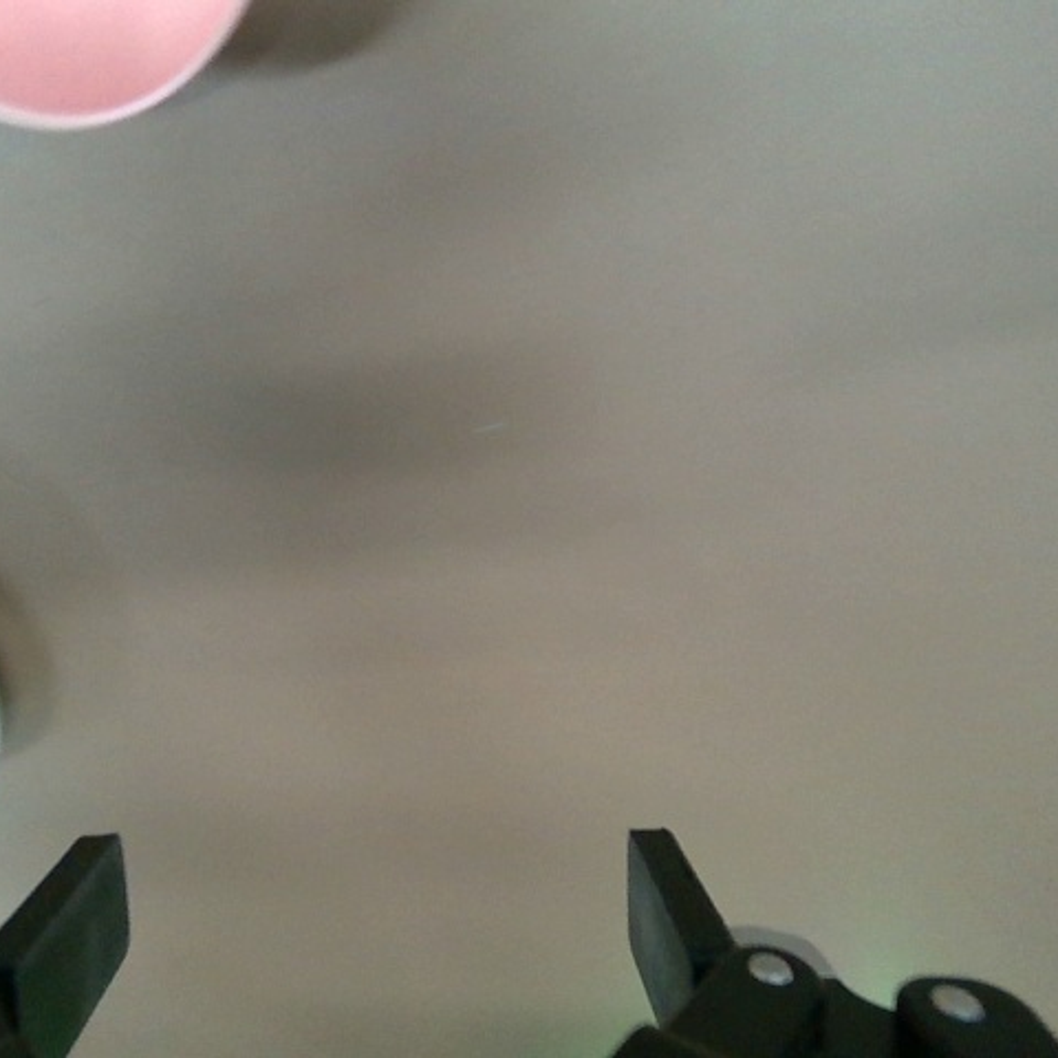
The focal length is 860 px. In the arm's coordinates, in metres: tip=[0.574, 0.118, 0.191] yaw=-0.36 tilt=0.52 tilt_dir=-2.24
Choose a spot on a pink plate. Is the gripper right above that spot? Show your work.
Pink plate: at (42, 65)
Going straight down, the gripper lands at: (490, 395)
Gap right in the picture ≈ -0.134 m
Gap up in the picture ≈ 0.113 m
Picture right, in the arm's axes = (cos(yaw), sin(yaw)) = (cos(-0.36), sin(-0.36)) = (0.936, -0.352)
Picture up, in the arm's axes = (-sin(yaw), cos(yaw)) = (0.352, 0.936)
Move = gap right * picture right + gap up * picture up = -0.134 * (0.936, -0.352) + 0.113 * (0.352, 0.936) = (-0.086, 0.153) m
Target = tip + move = (0.574, 0.118) + (-0.086, 0.153) = (0.488, 0.271) m
Distance to move = sqrt((-0.086)^2 + 0.153^2) = 0.176 m
Lined up (within 0.02 m)? 0.176 >= 0.02, so no
